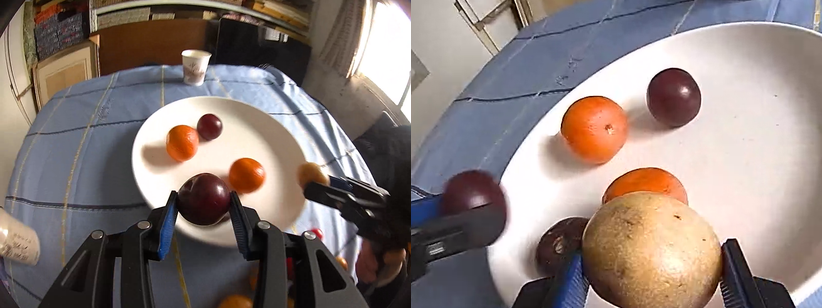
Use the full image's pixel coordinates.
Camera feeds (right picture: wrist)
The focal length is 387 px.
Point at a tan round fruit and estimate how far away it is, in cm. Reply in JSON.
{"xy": [654, 258], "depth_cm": 10.5}
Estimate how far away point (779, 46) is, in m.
0.260
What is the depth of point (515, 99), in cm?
46.8
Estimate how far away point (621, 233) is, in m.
0.110
